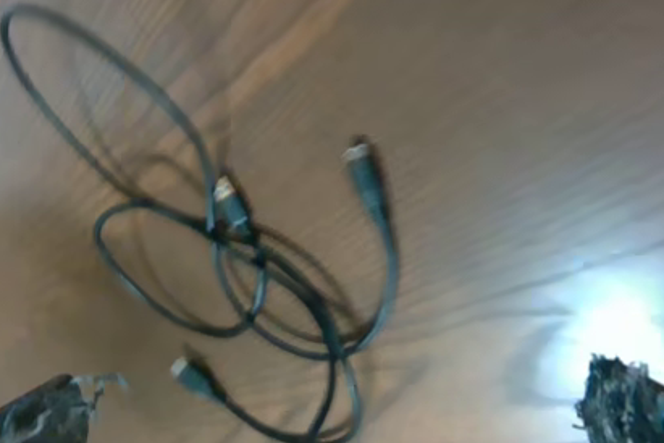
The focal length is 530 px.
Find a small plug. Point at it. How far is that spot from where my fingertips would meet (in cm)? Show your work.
Where the fingertips would meet: pixel (319, 426), depth ≈ 9.5 cm
Small plug: pixel (189, 371), depth ≈ 42.9 cm
Forward = object depth - fingertip depth = 42.9 - 9.5 = 33.4 cm
Right of the fingertips ≈ -10.6 cm
Down from the fingertips ≈ 7.8 cm
Distance = √(forward² + right² + down²) = √(33.4² + (-10.6)² + 7.8²) = 35.9 cm
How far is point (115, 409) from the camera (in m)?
0.559
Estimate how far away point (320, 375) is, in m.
0.360
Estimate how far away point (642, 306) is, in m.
0.229
